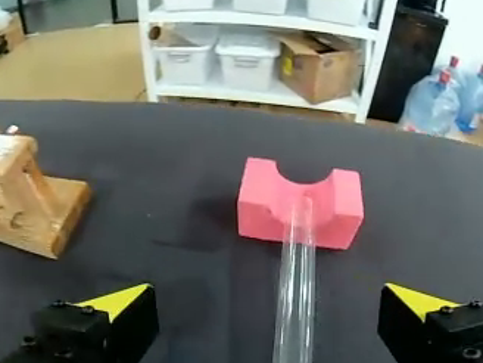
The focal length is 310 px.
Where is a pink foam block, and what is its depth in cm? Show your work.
Pixel: (270, 196)
Edge pixels: (238, 195), (362, 213)
Apparent span = sqrt((362 - 238)**2 + (213 - 195)**2) = 125 px
Real span ~ 7.9 cm
Depth = focal length * real span / apparent span = 310 * 7.9 / 125 = 19.6 cm
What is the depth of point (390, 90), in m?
1.644
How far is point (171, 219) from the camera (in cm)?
22.2
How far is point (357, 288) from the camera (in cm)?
19.6
